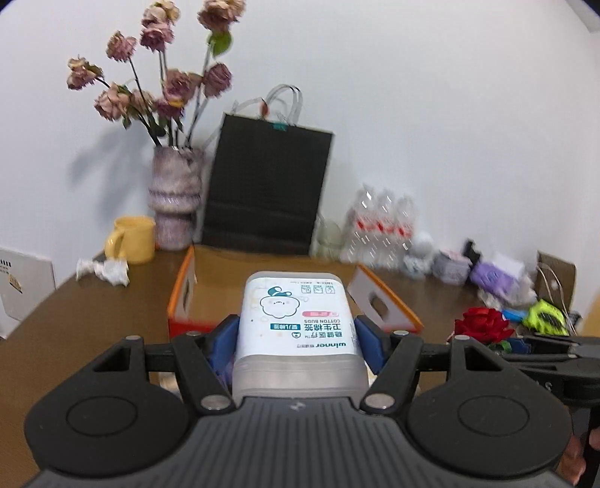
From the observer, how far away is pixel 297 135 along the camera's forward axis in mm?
581

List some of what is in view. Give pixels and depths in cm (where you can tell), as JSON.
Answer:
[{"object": "open orange cardboard box", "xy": [180, 297]}, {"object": "white cotton-bud box", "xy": [296, 319], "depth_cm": 12.4}]

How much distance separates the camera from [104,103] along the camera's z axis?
36.9 centimetres

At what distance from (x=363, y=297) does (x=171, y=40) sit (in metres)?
0.606

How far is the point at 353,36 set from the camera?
598mm

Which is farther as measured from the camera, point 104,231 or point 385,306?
point 104,231

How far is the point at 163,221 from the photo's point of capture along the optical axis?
598 mm

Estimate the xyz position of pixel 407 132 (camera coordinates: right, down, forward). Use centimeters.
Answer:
(31.2, -34.0, 70.7)

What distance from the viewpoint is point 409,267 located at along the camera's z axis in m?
0.792

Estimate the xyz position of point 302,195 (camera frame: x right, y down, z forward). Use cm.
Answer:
(0.8, -12.6, 61.8)

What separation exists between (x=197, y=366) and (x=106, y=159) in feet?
2.641

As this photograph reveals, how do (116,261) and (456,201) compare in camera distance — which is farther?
(456,201)

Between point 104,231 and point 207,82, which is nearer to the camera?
point 207,82

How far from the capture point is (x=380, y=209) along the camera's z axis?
73.3 centimetres

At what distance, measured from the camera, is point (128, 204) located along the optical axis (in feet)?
2.209

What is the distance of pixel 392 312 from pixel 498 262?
529mm

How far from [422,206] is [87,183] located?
101.0cm

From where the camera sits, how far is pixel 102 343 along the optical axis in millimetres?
287
